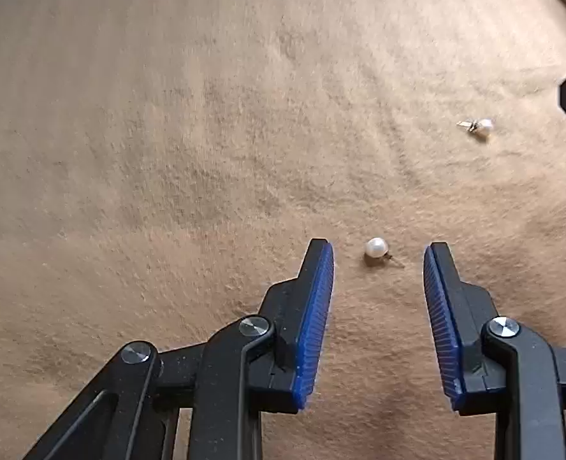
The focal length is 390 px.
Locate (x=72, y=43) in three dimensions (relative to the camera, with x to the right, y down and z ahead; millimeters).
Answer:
(-144, -108, 208)

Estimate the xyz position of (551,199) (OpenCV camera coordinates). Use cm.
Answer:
(13.7, -1.1, 16.8)

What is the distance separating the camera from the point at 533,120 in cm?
18.4

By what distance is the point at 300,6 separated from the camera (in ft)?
0.701

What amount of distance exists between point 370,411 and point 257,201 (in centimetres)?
10.1

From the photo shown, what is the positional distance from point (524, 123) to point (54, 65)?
0.288 metres

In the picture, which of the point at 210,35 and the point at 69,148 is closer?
the point at 69,148

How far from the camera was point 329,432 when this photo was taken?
0.143 metres

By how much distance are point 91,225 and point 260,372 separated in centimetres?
13.1

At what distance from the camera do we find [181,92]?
19.4cm

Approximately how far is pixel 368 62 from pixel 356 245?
0.343 feet

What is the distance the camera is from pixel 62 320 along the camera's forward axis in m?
0.158

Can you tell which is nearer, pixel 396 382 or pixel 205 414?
pixel 205 414

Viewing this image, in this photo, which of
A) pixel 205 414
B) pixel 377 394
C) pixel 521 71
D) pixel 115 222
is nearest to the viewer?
pixel 205 414

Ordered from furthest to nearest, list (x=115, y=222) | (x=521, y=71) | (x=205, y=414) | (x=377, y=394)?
(x=521, y=71)
(x=115, y=222)
(x=377, y=394)
(x=205, y=414)

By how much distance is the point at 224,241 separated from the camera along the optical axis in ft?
0.554

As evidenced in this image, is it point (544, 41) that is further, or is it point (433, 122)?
point (544, 41)

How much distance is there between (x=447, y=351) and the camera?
0.260 feet

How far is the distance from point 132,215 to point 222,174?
0.047 m

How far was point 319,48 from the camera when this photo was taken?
0.663 feet

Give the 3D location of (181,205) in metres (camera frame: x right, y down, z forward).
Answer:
(-0.046, -0.010, 0.174)

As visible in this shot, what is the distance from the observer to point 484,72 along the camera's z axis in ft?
0.643

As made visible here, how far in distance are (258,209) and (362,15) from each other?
5.49 inches
